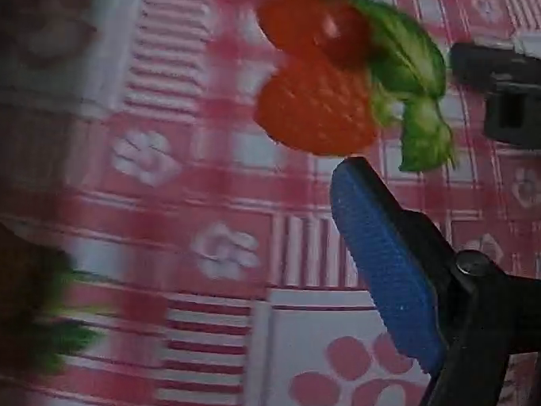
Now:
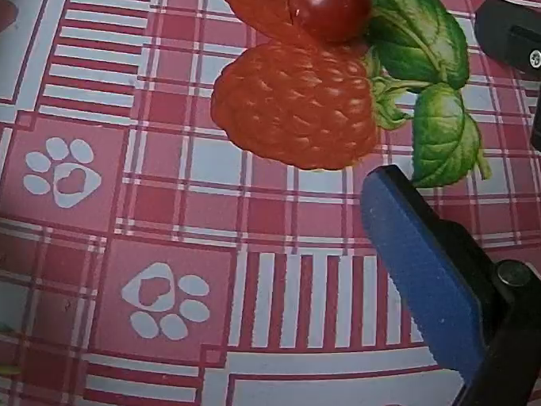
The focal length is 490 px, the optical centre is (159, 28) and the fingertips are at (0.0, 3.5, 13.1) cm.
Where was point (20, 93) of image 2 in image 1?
[106, 96]
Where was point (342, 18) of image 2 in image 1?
[349, 46]
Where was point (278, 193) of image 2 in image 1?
[302, 174]
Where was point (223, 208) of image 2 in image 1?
[263, 184]
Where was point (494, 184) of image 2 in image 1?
[462, 173]
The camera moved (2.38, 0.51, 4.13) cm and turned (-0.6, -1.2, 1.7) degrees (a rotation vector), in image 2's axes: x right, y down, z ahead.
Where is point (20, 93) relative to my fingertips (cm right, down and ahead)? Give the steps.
Match in image 1: (106, 96)
Lens distortion: small
Corrected for the turn = (106, 96) rotated by (0.6, 1.2, -1.7) degrees = (118, 92)
Shift in x = 118 - 20 = 98 px
Pixels from centre = 118 - 159 = -41 px
Depth = (focal length * move right - pixels from centre * move ahead) / shift = (490 * 2.38 - (-41) * 4.13) / 98 = (1166.2 - (-169.33)) / 98 = 1335.53 / 98 = 13.6 cm
Right of the camera = (x - centre x) * depth / focal length = (20 - 159) * 13.6 / 490 = -3.9 cm
Down from the camera = (y - centre y) * depth / focal length = (93 - 28) * 13.6 / 490 = 1.8 cm
From the fingertips = (right, down, depth) - fingertips = (-3.9, 1.8, 13.6) - (0.0, 3.5, 13.1) = (-3.9, -1.7, 0.5) cm
Between the fingers? maybe
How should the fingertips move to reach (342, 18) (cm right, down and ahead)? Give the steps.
Match in image 1: (349, 46)
Lens distortion: too large to triangulate
Depth by eye: about 12.8 cm
Right of the camera: about 5.0 cm
Down from the camera: about -0.3 cm
From the fingertips = (right, down, depth) - fingertips = (5.0, -0.3, 12.8) - (0.0, 3.5, 13.1) = (5.0, -3.8, -0.3) cm
Between the fingers? no
